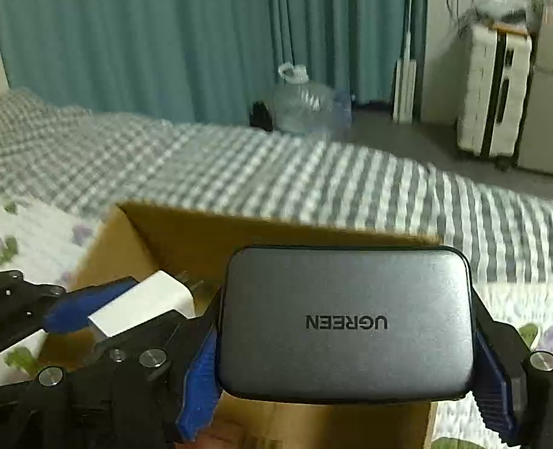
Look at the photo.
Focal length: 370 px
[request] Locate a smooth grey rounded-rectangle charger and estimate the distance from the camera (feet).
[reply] (345,318), 0.3 feet
